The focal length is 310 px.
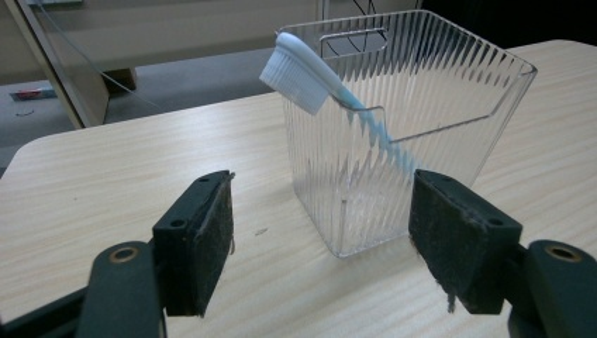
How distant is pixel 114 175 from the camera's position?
0.841 feet

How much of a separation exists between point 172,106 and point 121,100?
325 millimetres

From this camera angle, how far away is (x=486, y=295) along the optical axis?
7.1cm

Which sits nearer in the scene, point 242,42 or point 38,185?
point 38,185

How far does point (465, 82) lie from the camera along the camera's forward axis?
0.191 meters

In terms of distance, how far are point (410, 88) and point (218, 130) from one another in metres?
0.186

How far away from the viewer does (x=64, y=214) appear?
0.221 m

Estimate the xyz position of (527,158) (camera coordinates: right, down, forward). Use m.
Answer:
(0.204, -0.010, 0.270)

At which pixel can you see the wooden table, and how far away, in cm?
(127,175), 25.6 cm

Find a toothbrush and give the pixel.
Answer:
(317, 80)

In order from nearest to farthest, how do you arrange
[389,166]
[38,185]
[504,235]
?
[504,235] < [389,166] < [38,185]

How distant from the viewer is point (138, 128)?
1.038ft

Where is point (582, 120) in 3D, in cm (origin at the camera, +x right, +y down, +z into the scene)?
(30.1, -5.2, 32.2)

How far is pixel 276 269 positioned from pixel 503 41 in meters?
1.463

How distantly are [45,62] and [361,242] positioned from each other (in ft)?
4.922

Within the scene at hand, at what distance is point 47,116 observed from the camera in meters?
1.643

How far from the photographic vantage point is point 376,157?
0.140 metres

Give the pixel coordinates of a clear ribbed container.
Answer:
(414, 133)

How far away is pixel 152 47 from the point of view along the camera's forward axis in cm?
130.3

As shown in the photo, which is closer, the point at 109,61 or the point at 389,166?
the point at 389,166
